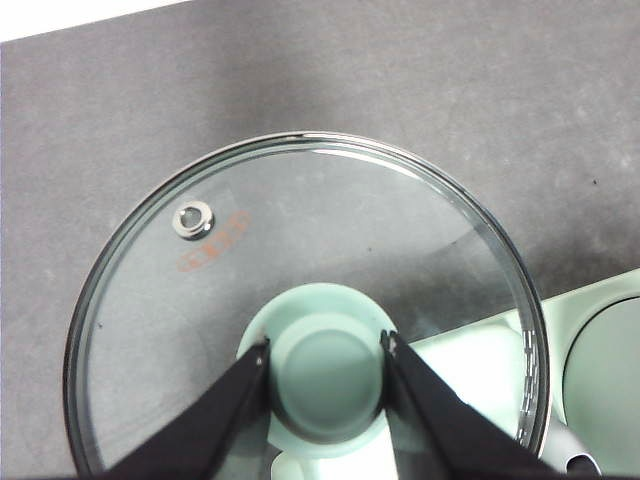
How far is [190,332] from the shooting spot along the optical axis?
368 millimetres

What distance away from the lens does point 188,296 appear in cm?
37.4

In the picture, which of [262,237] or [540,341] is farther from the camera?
[262,237]

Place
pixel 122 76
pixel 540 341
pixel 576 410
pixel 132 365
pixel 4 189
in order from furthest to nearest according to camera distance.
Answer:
pixel 122 76 > pixel 4 189 > pixel 132 365 > pixel 576 410 > pixel 540 341

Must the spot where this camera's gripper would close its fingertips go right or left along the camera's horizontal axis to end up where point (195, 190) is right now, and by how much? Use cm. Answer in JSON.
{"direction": "left", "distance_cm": 4.9}

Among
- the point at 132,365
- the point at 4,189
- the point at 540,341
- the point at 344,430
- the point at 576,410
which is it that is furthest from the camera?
the point at 4,189

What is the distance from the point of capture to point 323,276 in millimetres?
384

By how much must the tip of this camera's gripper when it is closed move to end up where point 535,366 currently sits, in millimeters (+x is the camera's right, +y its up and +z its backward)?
(73, -15, -39)

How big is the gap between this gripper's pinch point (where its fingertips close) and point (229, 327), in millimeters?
262

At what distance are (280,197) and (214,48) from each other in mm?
166

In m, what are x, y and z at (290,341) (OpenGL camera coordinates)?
(-0.009, -0.024, -0.107)

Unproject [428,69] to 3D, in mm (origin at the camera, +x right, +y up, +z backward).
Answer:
(99, 168, -447)

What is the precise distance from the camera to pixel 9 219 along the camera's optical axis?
386 millimetres

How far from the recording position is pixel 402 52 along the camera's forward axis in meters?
0.451

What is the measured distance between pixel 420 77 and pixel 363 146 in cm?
30.6

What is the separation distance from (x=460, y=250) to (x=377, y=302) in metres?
0.088

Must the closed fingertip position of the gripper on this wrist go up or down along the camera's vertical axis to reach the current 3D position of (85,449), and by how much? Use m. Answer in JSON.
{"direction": "down", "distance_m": 0.037}

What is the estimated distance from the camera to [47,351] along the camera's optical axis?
36.2 cm

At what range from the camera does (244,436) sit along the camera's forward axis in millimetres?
91

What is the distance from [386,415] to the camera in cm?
11.1

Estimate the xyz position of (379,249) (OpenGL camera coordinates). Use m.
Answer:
(0.045, -0.008, -0.393)

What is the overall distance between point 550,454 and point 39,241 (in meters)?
0.406

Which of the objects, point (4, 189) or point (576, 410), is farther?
point (4, 189)

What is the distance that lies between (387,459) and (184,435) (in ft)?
0.517

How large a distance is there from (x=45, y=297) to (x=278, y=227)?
0.648 ft

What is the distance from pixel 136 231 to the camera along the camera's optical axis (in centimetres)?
15.8
